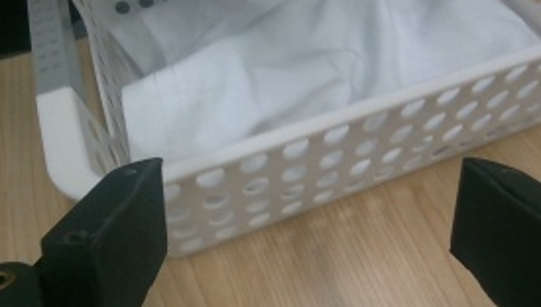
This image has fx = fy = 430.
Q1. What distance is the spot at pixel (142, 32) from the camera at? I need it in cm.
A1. 25.1

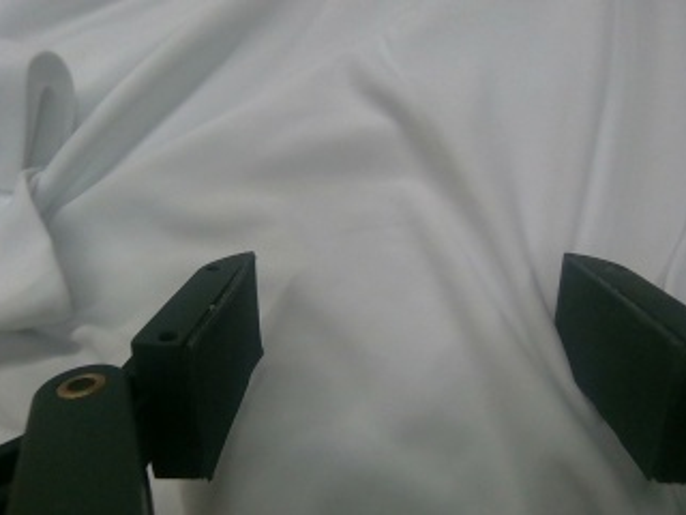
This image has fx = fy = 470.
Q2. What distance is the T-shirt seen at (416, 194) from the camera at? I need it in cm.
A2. 12.4

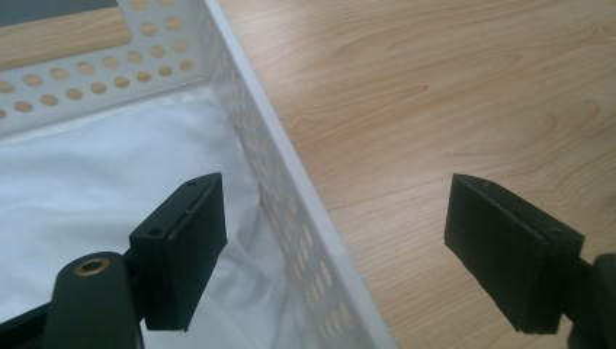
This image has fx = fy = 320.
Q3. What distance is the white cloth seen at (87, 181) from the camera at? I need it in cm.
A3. 16.2

